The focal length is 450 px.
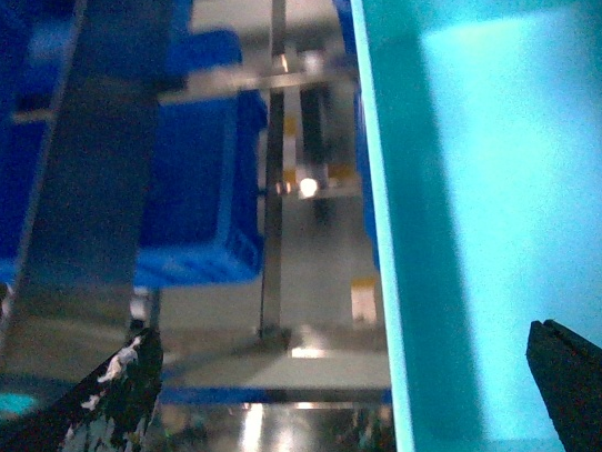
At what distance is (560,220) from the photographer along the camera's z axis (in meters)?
0.226

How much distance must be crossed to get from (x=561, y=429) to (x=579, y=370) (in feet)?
0.050

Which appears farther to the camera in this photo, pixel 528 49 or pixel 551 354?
pixel 528 49

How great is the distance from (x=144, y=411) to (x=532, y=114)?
242 millimetres

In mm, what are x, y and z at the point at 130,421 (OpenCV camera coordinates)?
(-32, 37, 83)

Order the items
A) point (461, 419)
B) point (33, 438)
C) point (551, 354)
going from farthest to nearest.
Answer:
point (461, 419), point (551, 354), point (33, 438)

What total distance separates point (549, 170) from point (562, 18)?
0.300 feet

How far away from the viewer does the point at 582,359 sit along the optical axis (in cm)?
8.3

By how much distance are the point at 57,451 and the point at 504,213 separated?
0.222 metres

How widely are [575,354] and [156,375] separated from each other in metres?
0.085

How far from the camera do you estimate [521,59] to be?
0.834 feet

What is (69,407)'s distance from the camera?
0.239 feet

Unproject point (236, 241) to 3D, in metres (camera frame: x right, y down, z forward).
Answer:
(-0.077, 0.019, 0.532)

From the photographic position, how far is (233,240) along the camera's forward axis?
0.530 m

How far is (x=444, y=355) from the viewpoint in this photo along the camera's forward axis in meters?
0.217

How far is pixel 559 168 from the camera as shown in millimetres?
234

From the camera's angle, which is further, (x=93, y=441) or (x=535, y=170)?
(x=535, y=170)

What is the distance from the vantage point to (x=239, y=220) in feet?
1.811

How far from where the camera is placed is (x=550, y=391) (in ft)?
0.300

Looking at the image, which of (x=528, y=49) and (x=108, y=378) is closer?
(x=108, y=378)

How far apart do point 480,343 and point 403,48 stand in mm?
173

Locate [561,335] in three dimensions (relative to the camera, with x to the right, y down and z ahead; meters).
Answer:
(0.054, 0.023, 0.091)

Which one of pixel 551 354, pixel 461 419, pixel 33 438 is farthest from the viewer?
pixel 461 419
